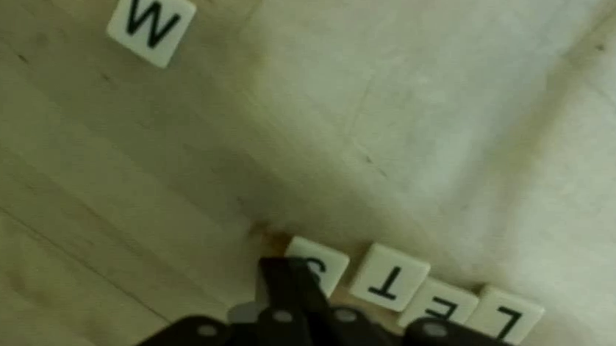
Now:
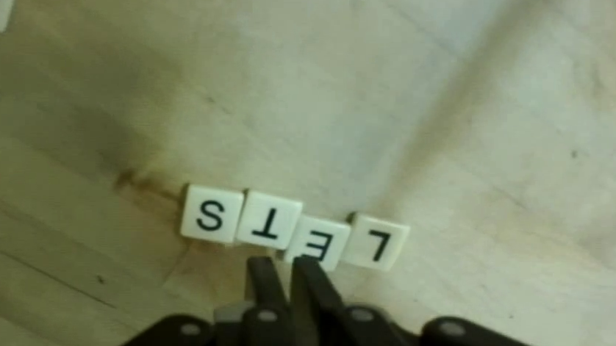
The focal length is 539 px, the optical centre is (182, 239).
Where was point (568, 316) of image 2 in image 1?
out of view
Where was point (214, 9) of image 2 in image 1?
[392, 67]
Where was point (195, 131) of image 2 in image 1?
[343, 189]
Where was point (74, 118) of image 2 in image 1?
[218, 161]
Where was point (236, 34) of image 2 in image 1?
[410, 95]
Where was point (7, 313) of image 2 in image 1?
[107, 345]
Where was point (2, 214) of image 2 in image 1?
[123, 247]
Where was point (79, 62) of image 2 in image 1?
[235, 105]
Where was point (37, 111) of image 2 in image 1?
[181, 150]
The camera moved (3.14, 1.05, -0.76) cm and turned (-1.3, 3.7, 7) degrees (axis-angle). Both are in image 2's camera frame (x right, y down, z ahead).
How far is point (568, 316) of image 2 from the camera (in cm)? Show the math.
Match in image 1: out of view, so can't triangulate
Depth by eye ≈ 19.9 cm
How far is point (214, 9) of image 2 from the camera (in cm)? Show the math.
Match in image 1: (392, 67)
Lens distortion: small
Corrected for the turn = (392, 67) rotated by (1.3, -3.7, -7) degrees = (332, 35)
Parallax in x = 332 - 214 = 118 px
Pixels from centre = 332 - 182 = 150 px
Depth = (focal length · move right - pixels from centre · move ahead) / parallax = (539 · 3.14 - 150 · (-0.76)) / 118 = (1692.46 - (-114)) / 118 = 1806.46 / 118 = 15.3 cm
